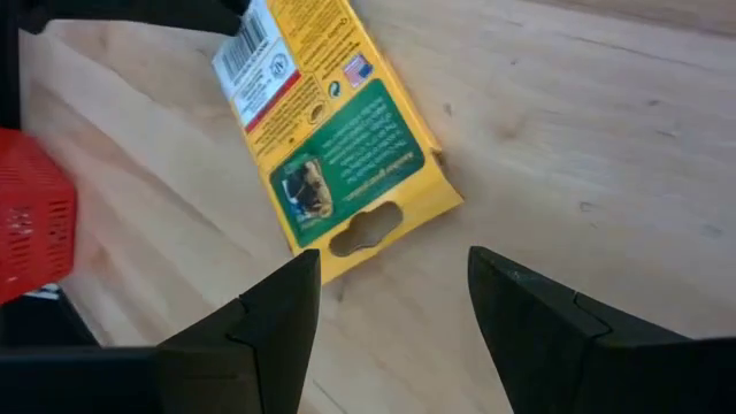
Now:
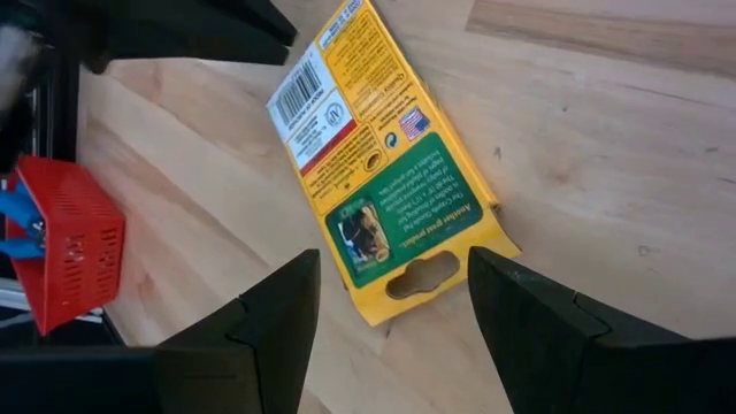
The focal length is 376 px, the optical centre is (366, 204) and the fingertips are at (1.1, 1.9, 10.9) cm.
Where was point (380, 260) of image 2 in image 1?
[324, 216]
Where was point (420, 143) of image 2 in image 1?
[363, 90]
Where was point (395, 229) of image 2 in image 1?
[338, 183]
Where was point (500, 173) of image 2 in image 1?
[449, 128]
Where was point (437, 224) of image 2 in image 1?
[380, 175]
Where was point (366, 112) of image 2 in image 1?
[310, 61]
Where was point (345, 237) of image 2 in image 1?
[289, 194]
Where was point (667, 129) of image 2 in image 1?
[612, 83]
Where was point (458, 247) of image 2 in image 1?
[401, 197]
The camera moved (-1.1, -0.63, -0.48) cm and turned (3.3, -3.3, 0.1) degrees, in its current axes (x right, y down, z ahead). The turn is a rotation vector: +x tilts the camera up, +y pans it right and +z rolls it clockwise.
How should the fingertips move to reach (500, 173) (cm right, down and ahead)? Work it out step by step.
Same point in image 1: (449, 128)
Lens distortion: small
Corrected for the turn = (449, 128) rotated by (-3.3, 3.3, -0.1) degrees = (471, 149)
Parallax in x = 471 - 500 = -29 px
Pixels from centre = 471 - 366 = 105 px
Depth = (focal length · move right - pixels from centre · move ahead) / parallax = (376 · (-1.1) - 105 · (-0.48)) / (-29) = (-413.6 - (-50.4)) / (-29) = -363.2 / (-29) = 12.5 cm
Right of the camera = (x - centre x) · depth / focal length = (500 - 366) · 12.5 / 376 = 4.5 cm
Down from the camera = (y - centre y) · depth / focal length = (173 - 204) · 12.5 / 376 = -1.0 cm
From the fingertips = (right, down, depth) - fingertips = (4.5, -1.0, 12.5) - (1.1, 1.9, 10.9) = (3.4, -2.9, 1.6) cm
Between the fingers? no
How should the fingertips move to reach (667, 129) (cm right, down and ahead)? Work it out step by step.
Same point in image 1: (612, 83)
Lens distortion: small
Corrected for the turn = (612, 83) rotated by (-3.3, 3.3, -0.1) degrees = (639, 102)
Parallax in x = 639 - 667 = -28 px
Pixels from centre = 639 - 366 = 273 px
Depth = (focal length · move right - pixels from centre · move ahead) / parallax = (376 · (-1.1) - 273 · (-0.48)) / (-28) = (-413.6 - (-131.04)) / (-28) = -282.56 / (-28) = 10.1 cm
Right of the camera = (x - centre x) · depth / focal length = (667 - 366) · 10.1 / 376 = 8.1 cm
Down from the camera = (y - centre y) · depth / focal length = (129 - 204) · 10.1 / 376 = -2.0 cm
From the fingertips = (right, down, depth) - fingertips = (8.1, -2.0, 10.1) - (1.1, 1.9, 10.9) = (7.0, -3.9, -0.8) cm
Between the fingers? no
